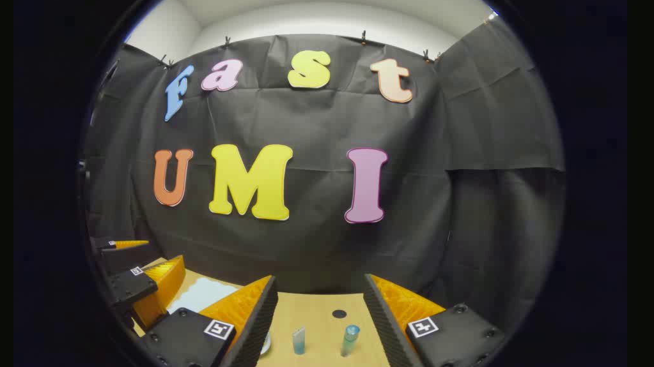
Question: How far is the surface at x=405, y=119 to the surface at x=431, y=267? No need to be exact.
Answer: approximately 82 centimeters

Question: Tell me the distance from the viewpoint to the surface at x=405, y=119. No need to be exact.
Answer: approximately 87 centimeters

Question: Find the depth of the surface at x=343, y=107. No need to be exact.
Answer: approximately 88 centimeters

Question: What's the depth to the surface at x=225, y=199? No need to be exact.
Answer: approximately 83 centimeters

